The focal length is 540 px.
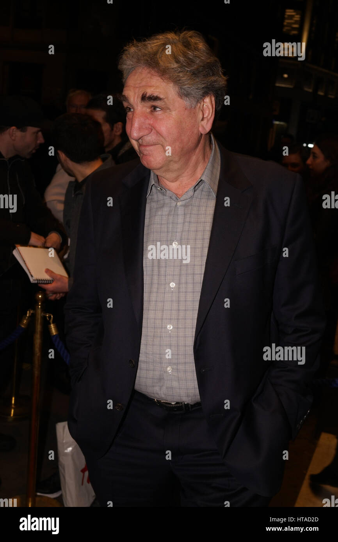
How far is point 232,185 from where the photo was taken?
2.02 meters

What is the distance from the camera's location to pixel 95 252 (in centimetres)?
219

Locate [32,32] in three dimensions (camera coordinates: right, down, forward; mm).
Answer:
(-3203, -5613, 12766)

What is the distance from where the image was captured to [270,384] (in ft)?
6.68

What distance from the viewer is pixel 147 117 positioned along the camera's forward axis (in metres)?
1.93

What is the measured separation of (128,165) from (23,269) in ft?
7.12

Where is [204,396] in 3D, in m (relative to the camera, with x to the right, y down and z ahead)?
(0.12, 0.44, 1.90)

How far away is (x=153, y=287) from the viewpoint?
6.60ft

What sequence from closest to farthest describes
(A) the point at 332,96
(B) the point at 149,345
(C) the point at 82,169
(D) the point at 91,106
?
1. (B) the point at 149,345
2. (C) the point at 82,169
3. (D) the point at 91,106
4. (A) the point at 332,96

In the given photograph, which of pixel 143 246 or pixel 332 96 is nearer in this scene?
pixel 143 246

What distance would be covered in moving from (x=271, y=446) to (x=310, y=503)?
78.5 inches

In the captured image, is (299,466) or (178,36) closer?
(178,36)

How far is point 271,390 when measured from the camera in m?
2.00

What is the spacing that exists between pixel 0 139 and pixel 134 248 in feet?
8.85

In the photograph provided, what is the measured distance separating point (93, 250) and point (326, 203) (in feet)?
10.5

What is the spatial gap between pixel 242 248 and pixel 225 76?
2.44 feet

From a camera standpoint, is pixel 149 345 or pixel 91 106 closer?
pixel 149 345

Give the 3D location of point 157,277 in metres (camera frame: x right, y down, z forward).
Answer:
(-0.04, 0.03, 2.02)

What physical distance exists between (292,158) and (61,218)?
10.2 ft

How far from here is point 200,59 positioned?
1976mm

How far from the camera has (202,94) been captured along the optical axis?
6.47 feet

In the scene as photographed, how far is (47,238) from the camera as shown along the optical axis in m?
4.19

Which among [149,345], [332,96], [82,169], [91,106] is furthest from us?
[332,96]
